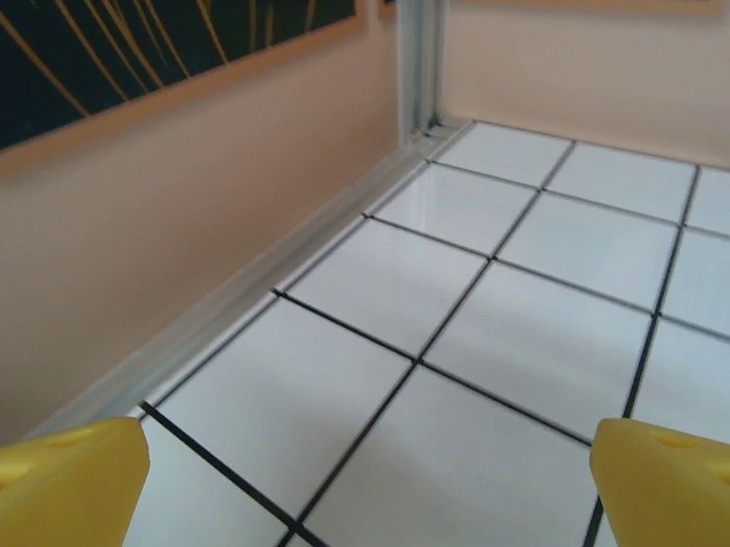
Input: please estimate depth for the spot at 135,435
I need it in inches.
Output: ~3.6 inches.
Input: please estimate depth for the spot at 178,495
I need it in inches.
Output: ~7.7 inches.
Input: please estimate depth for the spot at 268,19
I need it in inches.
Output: ~12.6 inches.
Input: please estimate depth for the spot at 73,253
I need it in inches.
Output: ~9.8 inches.
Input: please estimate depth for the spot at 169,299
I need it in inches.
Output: ~12.0 inches.
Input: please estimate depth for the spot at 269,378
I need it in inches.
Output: ~9.5 inches.
